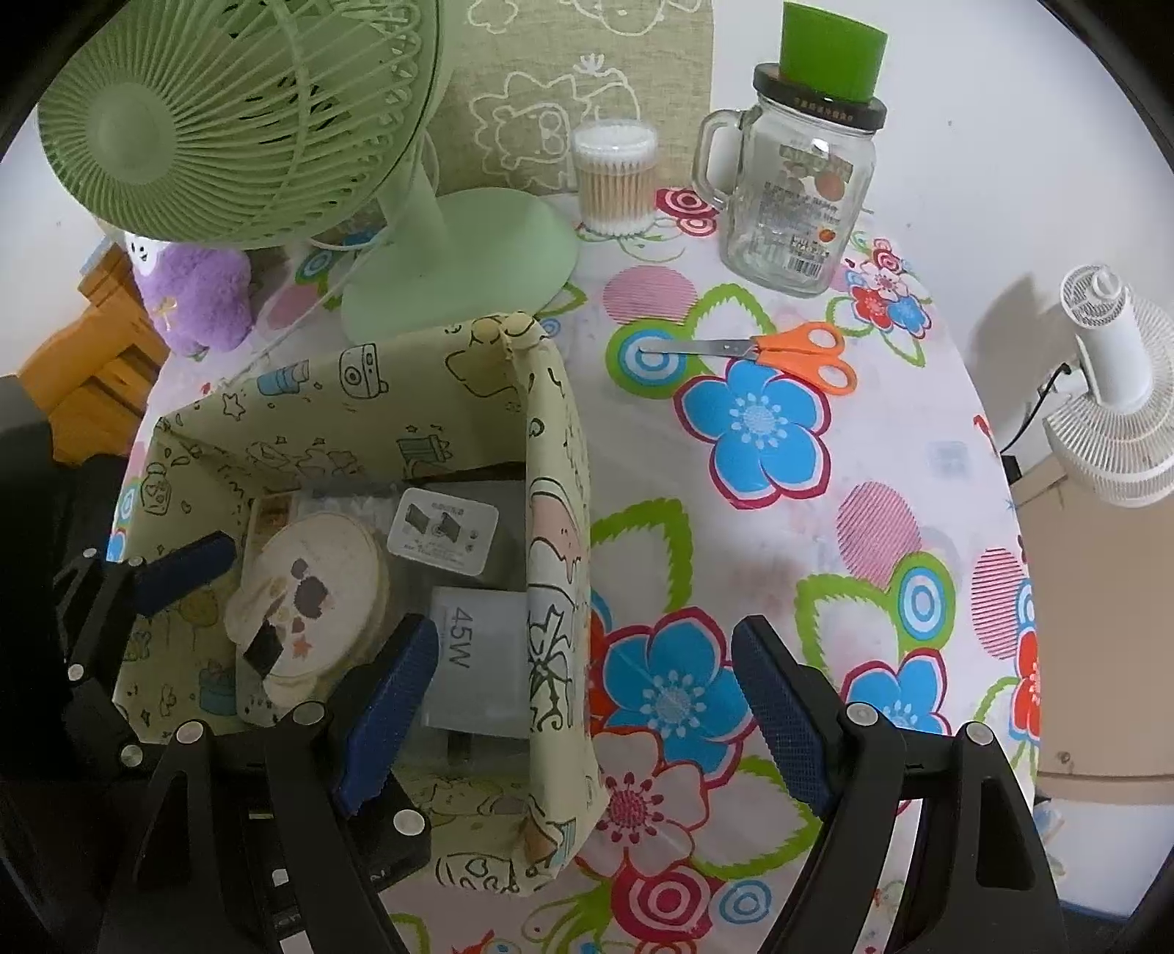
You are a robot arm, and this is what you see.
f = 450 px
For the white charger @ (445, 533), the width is 2.7 cm.
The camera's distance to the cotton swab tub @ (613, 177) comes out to 23.1 cm.
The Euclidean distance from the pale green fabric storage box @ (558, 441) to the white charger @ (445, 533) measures 6.4 cm.
